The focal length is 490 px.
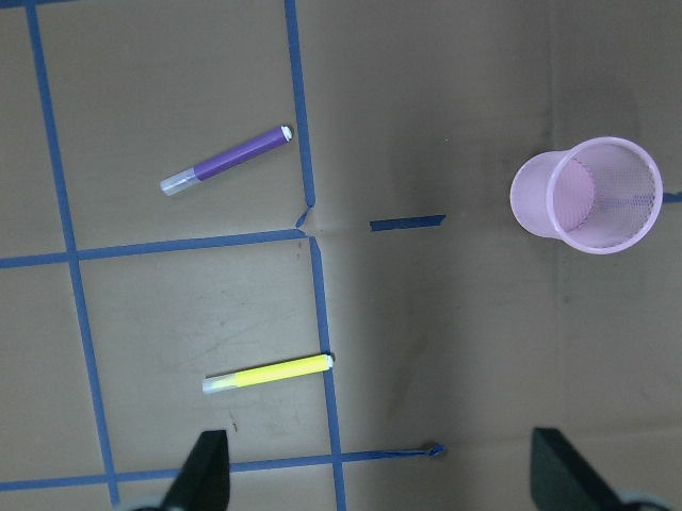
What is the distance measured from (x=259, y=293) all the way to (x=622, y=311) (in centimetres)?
36.5

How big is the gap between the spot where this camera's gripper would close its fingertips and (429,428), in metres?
0.38

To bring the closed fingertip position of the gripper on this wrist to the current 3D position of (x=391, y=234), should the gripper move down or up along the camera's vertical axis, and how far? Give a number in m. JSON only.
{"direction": "up", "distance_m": 0.078}

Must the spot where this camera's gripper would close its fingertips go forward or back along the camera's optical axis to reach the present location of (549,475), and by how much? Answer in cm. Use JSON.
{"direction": "back", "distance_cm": 2.9}

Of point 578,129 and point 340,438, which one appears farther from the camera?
point 340,438

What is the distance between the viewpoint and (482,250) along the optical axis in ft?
1.59

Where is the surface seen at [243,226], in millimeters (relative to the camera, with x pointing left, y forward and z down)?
(100, 482, -28)

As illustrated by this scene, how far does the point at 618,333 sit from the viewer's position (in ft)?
1.63

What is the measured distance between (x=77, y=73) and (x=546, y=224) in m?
0.44

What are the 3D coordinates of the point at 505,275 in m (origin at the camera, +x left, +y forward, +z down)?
(-0.159, 0.488, 0.020)

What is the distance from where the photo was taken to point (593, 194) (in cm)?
47.2

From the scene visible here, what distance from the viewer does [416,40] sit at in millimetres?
458

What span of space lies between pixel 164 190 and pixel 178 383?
0.647ft

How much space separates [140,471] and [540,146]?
525mm

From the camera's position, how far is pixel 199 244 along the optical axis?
0.48 m

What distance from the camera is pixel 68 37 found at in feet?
1.50

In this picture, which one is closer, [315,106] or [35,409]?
[315,106]

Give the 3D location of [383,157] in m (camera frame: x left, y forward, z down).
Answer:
(-0.036, 0.473, -0.094)

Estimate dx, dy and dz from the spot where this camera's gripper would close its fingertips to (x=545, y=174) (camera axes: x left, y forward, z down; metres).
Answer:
(-0.147, 0.231, -0.123)

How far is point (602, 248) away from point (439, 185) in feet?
0.51

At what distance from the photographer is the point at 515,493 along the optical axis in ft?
1.71

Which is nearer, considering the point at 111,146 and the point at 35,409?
the point at 111,146

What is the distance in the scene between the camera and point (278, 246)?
485 millimetres

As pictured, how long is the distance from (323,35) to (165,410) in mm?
404

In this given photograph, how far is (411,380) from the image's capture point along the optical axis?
1.654 feet
